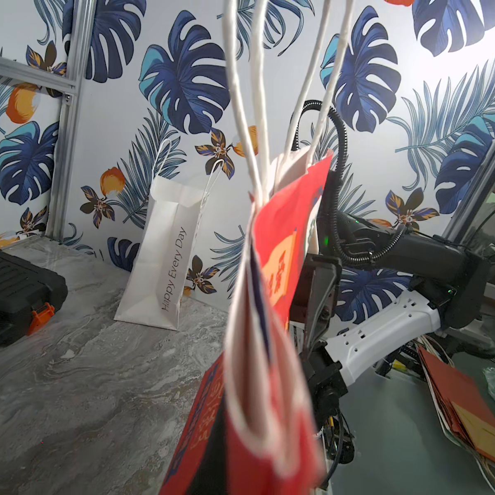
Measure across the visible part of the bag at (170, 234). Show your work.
Actual span ≈ 34.0 cm
Edge pixels: (145, 324), (184, 185)
Apparent span = sqrt((184 - 145)^2 + (324 - 185)^2) = 144 px
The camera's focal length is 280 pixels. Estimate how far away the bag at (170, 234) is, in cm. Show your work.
Depth = focal length * actual span / apparent span = 280 * 34.0 / 144 = 66.1 cm
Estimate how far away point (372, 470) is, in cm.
49.7
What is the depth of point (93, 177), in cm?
80.1
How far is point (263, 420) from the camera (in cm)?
6.4
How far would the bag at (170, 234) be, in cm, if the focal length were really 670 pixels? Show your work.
Depth = focal length * actual span / apparent span = 670 * 34.0 / 144 = 158.2 cm
